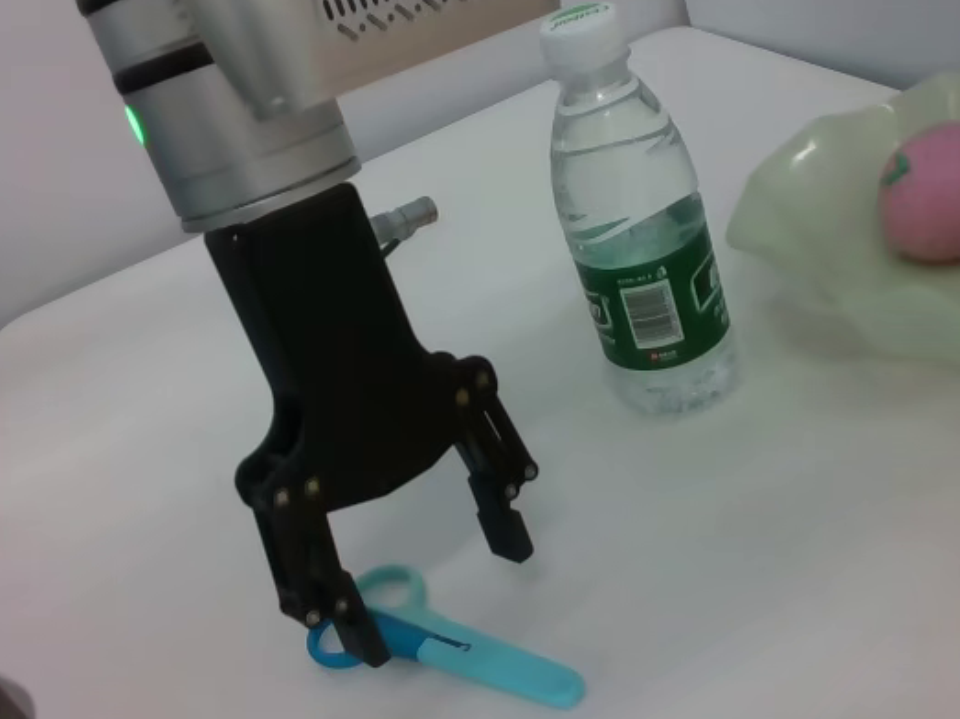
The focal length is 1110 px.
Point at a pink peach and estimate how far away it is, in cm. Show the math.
Position in the image: (948, 189)
Edge pixels: (950, 123), (950, 263)
Apparent span = 263 - 123 = 140 px
Real span ≈ 6.5 cm
Distance from the camera = focal length * real span / apparent span = 1110 * 6.5 / 140 = 51.5 cm
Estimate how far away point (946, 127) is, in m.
0.526
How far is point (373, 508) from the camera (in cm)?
51.1
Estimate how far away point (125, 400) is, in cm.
67.3
